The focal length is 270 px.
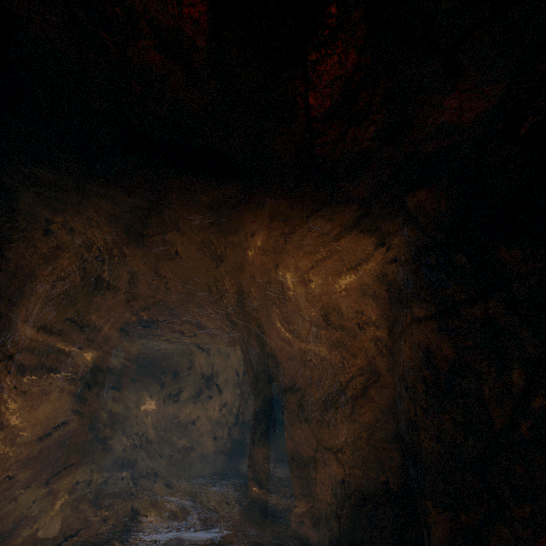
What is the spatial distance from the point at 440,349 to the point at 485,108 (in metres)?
2.31

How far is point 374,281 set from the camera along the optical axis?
4371mm

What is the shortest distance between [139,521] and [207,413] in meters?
5.22

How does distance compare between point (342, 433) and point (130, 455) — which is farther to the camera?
point (130, 455)

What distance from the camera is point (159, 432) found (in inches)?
412

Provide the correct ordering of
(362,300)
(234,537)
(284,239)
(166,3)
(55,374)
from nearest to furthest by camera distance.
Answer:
(166,3)
(284,239)
(362,300)
(234,537)
(55,374)

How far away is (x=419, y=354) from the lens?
3186 millimetres

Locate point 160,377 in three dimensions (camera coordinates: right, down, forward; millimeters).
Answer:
(-4687, 4366, 11406)

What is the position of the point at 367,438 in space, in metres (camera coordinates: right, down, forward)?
(1.26, 2.22, 3.65)

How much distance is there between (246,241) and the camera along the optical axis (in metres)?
4.31

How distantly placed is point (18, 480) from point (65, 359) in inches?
105

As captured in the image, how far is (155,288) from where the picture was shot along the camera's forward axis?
19.4 ft

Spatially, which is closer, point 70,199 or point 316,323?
point 70,199

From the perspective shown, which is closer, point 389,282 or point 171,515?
point 389,282

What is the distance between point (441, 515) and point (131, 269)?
5559mm

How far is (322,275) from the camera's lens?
199 inches

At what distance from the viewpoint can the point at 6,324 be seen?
12.0 feet

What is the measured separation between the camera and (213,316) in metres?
7.51

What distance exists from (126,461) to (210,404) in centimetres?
335

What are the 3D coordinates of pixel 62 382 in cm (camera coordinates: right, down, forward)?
(-439, 229, 570)

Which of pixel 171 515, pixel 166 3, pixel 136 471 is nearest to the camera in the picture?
pixel 166 3

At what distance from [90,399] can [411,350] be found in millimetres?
6746

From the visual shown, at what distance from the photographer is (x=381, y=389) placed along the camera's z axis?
12.3 ft
